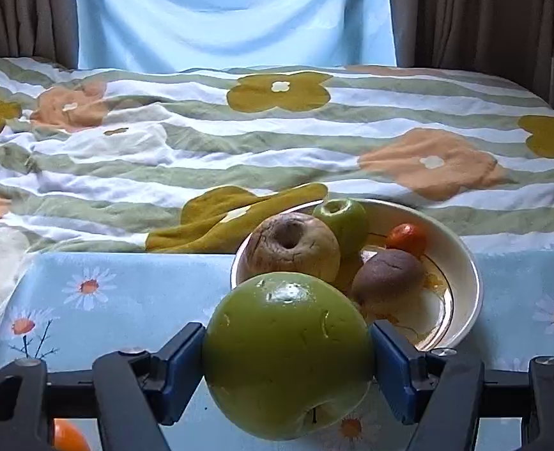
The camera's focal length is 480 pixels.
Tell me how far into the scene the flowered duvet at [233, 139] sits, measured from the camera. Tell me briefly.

Roughly 102.4 centimetres.

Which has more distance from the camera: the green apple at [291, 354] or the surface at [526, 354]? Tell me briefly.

The surface at [526, 354] sits farther back.

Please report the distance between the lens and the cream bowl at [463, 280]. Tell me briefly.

Somewhere near 37.2 centimetres.

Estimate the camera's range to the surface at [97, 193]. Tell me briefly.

It's roughly 90.1 centimetres from the lens.

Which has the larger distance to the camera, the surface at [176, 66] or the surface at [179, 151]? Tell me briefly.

The surface at [176, 66] lies farther out.

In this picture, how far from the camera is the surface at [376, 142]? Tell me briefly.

I'd estimate 99.5 centimetres.

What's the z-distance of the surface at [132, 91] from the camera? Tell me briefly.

The camera is 121.3 centimetres from the surface at [132, 91].

